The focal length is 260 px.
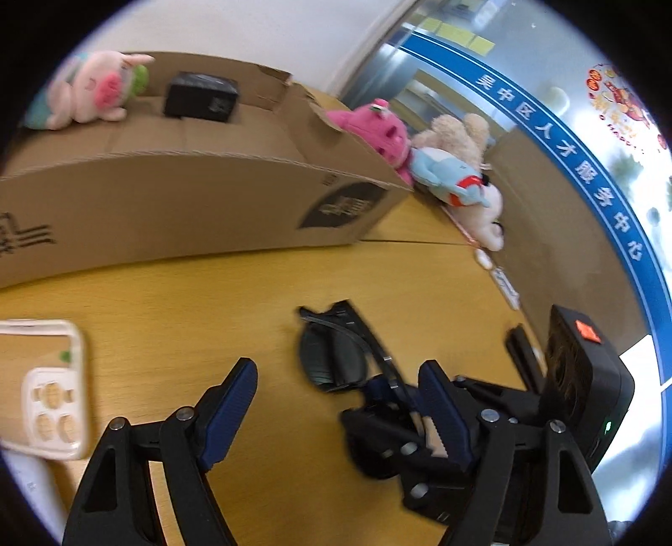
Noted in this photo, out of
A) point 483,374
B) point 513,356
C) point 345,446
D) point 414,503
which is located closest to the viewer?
point 414,503

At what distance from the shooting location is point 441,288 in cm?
33.5

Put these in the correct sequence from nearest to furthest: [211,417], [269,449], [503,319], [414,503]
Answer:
[211,417] → [414,503] → [269,449] → [503,319]

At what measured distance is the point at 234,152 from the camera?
24.5 centimetres

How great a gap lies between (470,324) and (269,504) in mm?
332

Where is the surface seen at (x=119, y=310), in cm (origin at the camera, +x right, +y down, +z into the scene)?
(-13.1, 1.2, 11.3)

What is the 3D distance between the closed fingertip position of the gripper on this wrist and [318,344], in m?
0.043

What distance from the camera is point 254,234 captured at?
0.172 metres

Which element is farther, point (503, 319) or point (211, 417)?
point (503, 319)

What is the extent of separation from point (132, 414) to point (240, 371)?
0.074m

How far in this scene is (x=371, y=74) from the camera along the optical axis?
744 mm

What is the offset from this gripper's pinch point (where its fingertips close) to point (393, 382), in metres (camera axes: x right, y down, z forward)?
(0.037, 0.025, 0.028)

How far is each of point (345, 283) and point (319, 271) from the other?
27 mm

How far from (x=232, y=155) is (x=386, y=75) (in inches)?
39.87

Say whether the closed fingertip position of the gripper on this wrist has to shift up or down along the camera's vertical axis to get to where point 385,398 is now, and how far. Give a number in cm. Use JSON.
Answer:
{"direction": "down", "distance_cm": 3.6}

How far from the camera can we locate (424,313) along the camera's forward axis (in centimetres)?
28.0

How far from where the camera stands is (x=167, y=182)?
0.096 meters

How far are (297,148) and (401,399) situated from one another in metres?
0.340

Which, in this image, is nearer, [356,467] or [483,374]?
[356,467]

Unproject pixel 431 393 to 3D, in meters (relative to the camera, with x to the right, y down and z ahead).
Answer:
(0.038, 0.042, 0.094)

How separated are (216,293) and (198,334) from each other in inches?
1.30

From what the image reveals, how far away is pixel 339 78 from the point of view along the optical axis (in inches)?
29.66

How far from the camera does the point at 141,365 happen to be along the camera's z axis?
108 millimetres

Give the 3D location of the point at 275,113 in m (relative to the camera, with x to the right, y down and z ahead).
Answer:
(-0.109, -0.313, 0.368)

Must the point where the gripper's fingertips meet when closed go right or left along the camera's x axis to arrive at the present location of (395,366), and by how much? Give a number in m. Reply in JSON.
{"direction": "right", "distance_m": 0.038}

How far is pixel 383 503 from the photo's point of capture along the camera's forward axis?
0.132m
